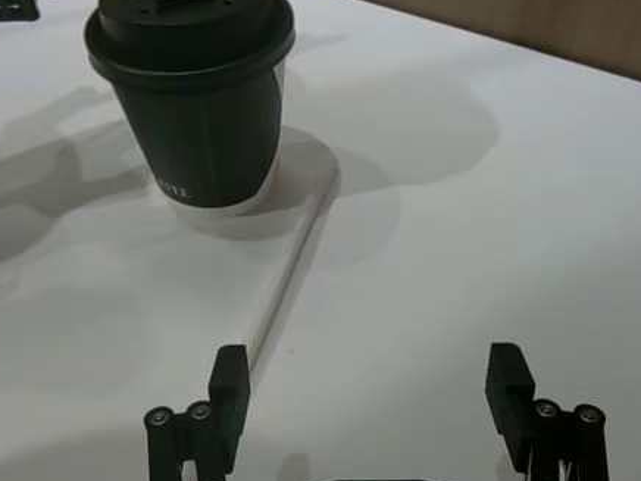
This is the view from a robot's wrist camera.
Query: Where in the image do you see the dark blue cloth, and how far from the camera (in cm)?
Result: This photo doesn't show any dark blue cloth.
Query: Distance of the point at (x=61, y=127) from the lens, in cm? Tell me briefly.
Result: About 36.3 cm from the camera.
Query: Who's farther from the camera here, the cup or the point at (x=412, y=306)? Tell me briefly.
Result: The point at (x=412, y=306) is deeper.
Query: Find the distance between the point at (x=466, y=113) and the camera. (in cm) Tell me briefly.
Result: It's 35.9 cm away.
